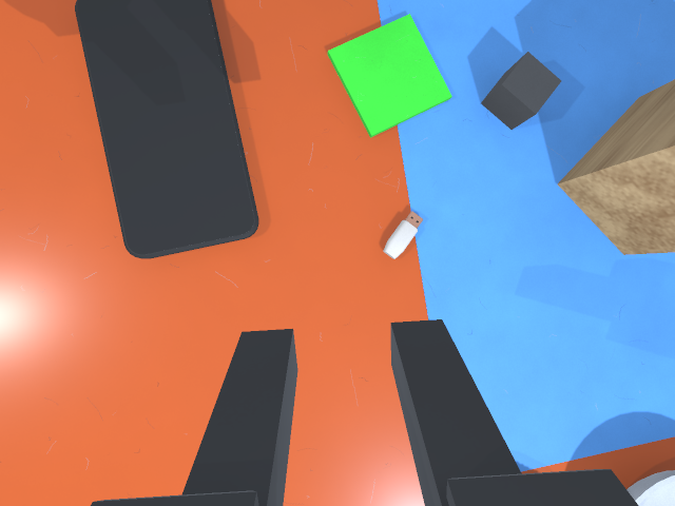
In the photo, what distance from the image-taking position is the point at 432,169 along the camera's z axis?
23.3 cm

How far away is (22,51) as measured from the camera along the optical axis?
212mm

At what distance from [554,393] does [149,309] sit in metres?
0.231

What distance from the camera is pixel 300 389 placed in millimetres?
220

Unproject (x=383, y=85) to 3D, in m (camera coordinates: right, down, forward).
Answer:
(0.026, -0.094, 0.228)

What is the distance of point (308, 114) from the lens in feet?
0.745

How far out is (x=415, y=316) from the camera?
229 millimetres

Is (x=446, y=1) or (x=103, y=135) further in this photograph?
(x=446, y=1)

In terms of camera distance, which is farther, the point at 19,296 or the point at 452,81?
the point at 452,81

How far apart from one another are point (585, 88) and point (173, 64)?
0.783ft

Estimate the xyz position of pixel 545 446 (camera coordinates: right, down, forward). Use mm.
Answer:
(120, 111, 233)

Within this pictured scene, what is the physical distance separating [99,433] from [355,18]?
0.864ft

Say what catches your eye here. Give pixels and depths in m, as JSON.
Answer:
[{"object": "plug", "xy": [403, 235], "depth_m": 0.223}, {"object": "phone", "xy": [167, 124], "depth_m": 0.210}, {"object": "tile", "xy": [389, 75], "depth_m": 0.229}, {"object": "block", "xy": [521, 92], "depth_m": 0.215}]

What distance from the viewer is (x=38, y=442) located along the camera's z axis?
20.4 cm

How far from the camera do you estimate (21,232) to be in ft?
0.681

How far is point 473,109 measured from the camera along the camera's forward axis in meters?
0.238

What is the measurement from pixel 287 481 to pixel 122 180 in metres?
0.179
